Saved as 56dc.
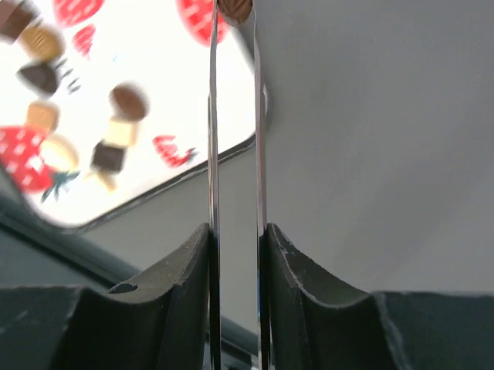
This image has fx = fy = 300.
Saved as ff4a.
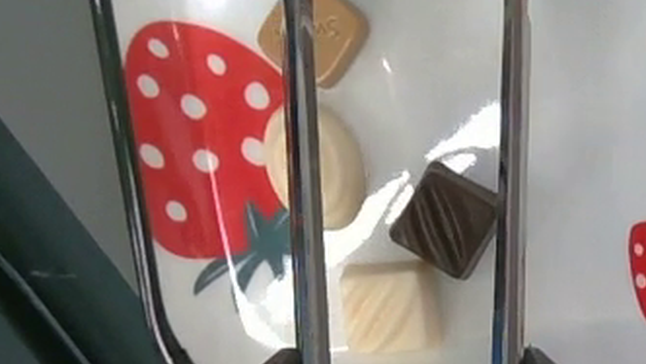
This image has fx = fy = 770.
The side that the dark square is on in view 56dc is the left.
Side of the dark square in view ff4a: right.
